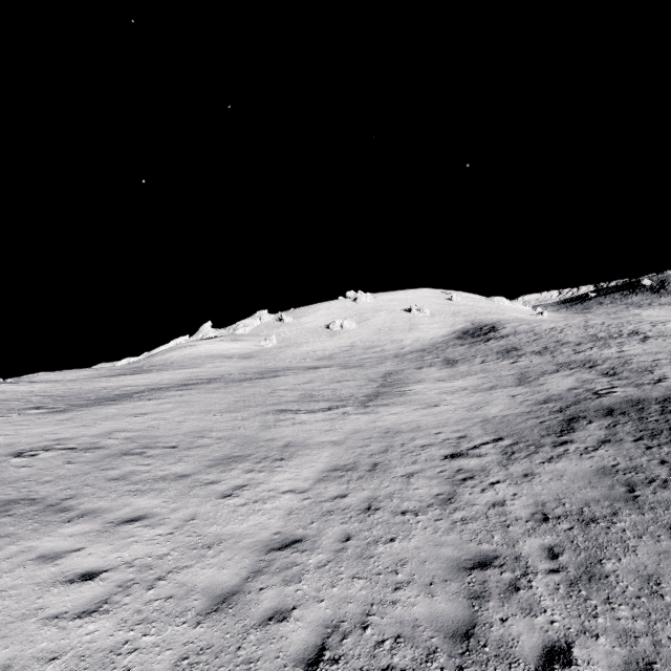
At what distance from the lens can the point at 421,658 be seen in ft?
15.4

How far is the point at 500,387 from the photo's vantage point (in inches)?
862

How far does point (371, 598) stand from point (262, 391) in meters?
20.7

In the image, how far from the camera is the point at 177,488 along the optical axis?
10.4 meters

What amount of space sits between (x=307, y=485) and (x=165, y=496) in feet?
13.7

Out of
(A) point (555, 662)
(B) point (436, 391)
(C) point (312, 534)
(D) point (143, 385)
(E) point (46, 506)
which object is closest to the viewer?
(A) point (555, 662)

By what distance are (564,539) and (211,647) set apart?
22.5 ft

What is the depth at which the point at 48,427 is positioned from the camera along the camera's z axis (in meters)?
17.0

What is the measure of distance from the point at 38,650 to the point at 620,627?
8741mm

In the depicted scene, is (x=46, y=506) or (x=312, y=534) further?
(x=46, y=506)

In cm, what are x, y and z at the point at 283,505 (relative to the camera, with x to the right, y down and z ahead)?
(-144, 472, 929)

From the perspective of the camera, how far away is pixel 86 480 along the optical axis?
10.9 m

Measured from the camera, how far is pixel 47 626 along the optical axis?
560cm

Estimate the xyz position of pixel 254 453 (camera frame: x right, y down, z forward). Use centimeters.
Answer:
(-318, 461, 1312)

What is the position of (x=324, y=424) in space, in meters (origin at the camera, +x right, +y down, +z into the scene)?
(-0.55, 4.45, 16.84)

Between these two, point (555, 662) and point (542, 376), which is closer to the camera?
point (555, 662)

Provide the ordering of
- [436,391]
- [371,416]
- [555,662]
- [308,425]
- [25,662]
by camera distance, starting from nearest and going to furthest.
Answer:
[555,662] < [25,662] < [308,425] < [371,416] < [436,391]

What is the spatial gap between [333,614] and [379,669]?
45.4 inches

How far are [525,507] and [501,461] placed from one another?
2883 mm

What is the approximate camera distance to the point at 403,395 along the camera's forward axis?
73.7 feet

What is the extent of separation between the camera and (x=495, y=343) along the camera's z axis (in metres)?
46.8

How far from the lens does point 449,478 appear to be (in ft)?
33.2

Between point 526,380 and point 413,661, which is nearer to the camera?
point 413,661
